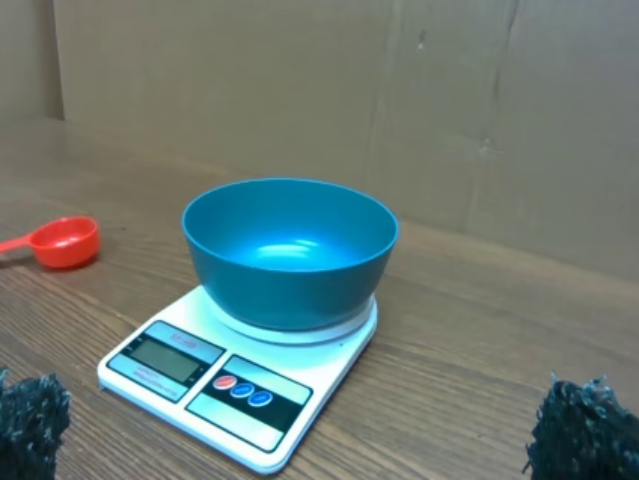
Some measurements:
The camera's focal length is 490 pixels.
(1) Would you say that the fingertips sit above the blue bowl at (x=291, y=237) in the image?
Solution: no
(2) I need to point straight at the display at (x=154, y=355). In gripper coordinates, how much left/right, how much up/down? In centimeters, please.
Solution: left 11.1 cm / down 15.9 cm
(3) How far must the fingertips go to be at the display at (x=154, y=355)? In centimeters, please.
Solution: about 28.4 cm
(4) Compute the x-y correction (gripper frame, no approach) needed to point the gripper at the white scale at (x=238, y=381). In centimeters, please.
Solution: left 4.7 cm / down 16.3 cm
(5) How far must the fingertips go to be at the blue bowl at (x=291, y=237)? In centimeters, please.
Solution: about 36.7 cm
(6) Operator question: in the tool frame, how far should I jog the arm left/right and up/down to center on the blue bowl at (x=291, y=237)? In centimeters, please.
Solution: left 1.6 cm / down 13.0 cm
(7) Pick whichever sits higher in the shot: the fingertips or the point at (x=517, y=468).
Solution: the fingertips
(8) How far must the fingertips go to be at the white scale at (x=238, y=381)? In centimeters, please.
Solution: about 25.3 cm
